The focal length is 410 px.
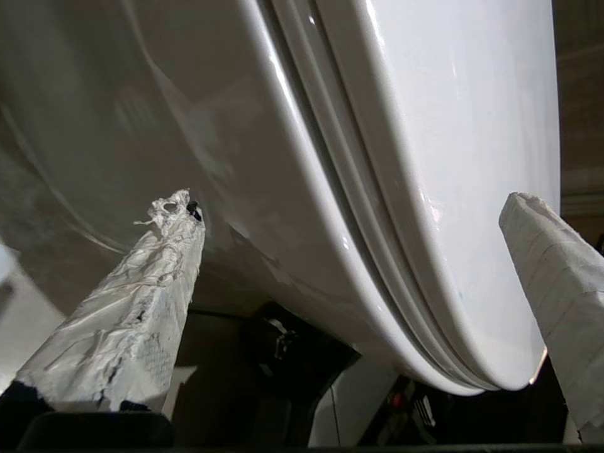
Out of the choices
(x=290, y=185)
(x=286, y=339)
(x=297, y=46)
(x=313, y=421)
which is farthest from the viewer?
(x=286, y=339)

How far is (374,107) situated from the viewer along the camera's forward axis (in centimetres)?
15.9

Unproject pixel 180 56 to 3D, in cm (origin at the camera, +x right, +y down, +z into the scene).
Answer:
(-5.2, -7.4, 18.1)

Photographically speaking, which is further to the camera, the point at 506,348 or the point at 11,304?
the point at 11,304

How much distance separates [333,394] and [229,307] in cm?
21.6

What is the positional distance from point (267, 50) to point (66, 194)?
418 millimetres

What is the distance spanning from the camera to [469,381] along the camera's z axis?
0.840 feet

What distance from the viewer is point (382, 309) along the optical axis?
0.711ft

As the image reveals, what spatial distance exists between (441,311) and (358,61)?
13.1cm

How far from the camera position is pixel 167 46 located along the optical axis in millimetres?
182

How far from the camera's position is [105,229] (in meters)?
0.508

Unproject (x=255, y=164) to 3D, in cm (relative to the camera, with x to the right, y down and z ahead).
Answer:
(-2.2, -2.9, 19.5)

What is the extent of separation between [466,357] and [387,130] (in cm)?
14.7

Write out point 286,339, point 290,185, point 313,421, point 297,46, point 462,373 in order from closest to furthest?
point 297,46 < point 290,185 < point 462,373 < point 313,421 < point 286,339

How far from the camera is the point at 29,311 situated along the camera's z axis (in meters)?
0.471

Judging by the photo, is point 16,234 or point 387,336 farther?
point 16,234

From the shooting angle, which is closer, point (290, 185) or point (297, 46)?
point (297, 46)

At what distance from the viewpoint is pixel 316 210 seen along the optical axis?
19.0cm

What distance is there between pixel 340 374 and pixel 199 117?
33.0 cm

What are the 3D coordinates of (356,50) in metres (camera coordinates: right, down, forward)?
(0.020, -0.065, 0.151)

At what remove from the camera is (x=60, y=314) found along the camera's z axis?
1.616 ft

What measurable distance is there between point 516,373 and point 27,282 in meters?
0.504

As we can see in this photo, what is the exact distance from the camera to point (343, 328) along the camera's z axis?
0.256m
